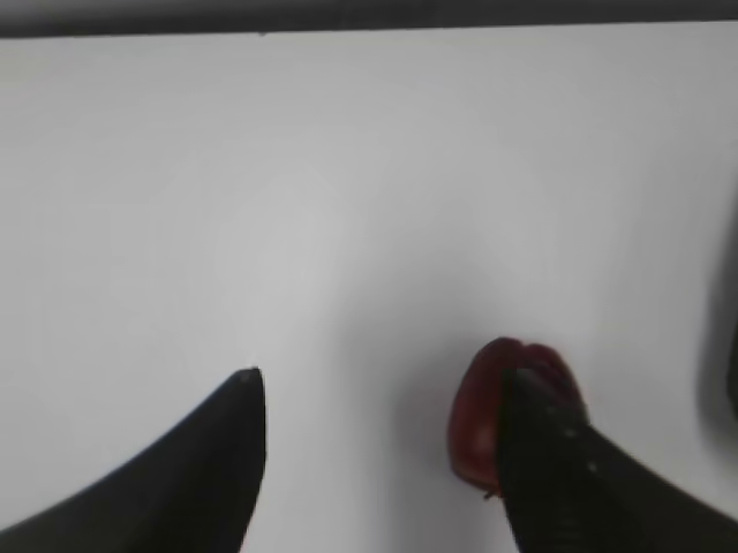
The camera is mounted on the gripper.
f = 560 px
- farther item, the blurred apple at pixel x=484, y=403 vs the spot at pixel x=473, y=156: The spot at pixel x=473, y=156.
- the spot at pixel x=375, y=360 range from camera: 13.2 inches.
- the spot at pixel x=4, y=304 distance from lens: 13.5 inches.
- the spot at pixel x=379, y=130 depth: 13.6 inches.
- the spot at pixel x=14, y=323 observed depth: 13.4 inches.
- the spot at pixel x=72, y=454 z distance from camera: 13.2 inches.
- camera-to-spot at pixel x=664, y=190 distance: 13.4 inches.
